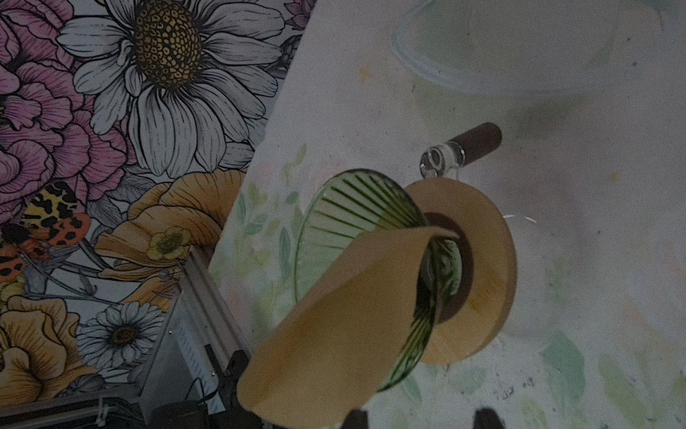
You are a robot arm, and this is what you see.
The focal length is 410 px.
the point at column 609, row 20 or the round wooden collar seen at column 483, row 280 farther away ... The point at column 609, row 20.
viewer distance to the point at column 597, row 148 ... 27 cm.
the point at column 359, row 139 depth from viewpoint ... 47 cm.
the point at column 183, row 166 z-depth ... 66 cm.
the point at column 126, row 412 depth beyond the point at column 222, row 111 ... 14 cm.
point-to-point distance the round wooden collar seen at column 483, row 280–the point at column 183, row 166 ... 55 cm.
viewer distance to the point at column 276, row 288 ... 55 cm.
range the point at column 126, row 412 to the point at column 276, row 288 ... 42 cm.
